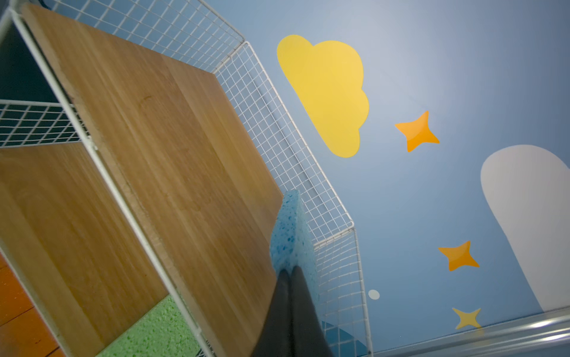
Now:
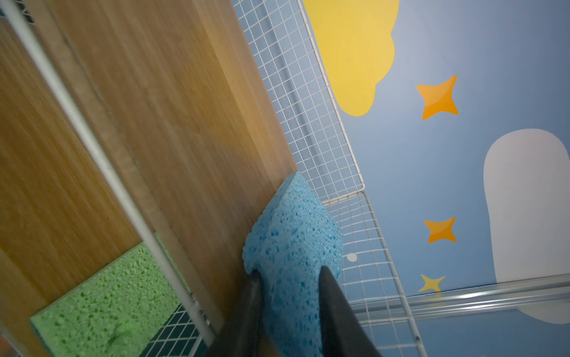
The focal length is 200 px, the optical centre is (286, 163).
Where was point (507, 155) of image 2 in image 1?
[501, 173]
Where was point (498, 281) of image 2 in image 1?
[544, 309]
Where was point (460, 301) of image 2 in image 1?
[508, 336]
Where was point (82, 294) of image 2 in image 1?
[128, 338]
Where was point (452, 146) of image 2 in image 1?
[444, 171]
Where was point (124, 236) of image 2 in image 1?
[157, 289]
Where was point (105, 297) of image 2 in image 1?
[144, 340]
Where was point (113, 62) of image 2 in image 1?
[149, 185]
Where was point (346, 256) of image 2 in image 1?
[368, 293]
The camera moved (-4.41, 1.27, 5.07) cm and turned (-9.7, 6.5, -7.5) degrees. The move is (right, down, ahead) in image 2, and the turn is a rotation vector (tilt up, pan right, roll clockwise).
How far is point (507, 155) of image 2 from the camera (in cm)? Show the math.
Match in image 1: (501, 173)
Lens distortion: small
Without the rotation = (501, 173) rotated by (9.7, -6.5, 7.5) degrees = (456, 164)
Parallax in x = 456 - 507 = -51 px
Pixels from centre = 456 - 286 = 170 px
Depth = (focal length · move right - pixels from centre · move ahead) / parallax = (200 · (-4.41) - 170 · 5.07) / (-51) = (-882 - 861.9) / (-51) = -1743.9 / (-51) = 34.2 cm
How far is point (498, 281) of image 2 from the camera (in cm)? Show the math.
Match in image 1: (544, 309)
Lens distortion: small, but non-square pixels can throw off triangulation
Depth by eye ≈ 44.2 cm
